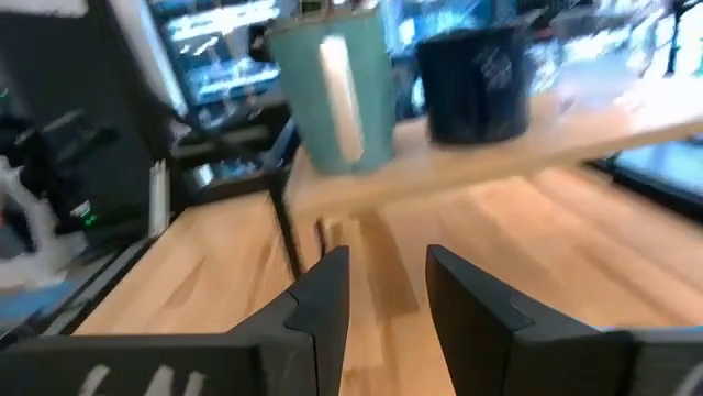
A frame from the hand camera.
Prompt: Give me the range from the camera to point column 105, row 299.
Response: Approx. 18.8 in

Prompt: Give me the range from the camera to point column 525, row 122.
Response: Approx. 11.6 in

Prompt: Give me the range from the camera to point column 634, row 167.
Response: Approx. 19.2 in

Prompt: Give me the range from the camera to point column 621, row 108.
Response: Approx. 12.1 in

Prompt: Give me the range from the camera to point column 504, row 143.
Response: Approx. 11.3 in

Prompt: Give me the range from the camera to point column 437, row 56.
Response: Approx. 10.7 in

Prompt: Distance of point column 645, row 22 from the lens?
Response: Approx. 10.8 in

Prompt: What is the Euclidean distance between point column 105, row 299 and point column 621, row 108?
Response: Approx. 24.9 in

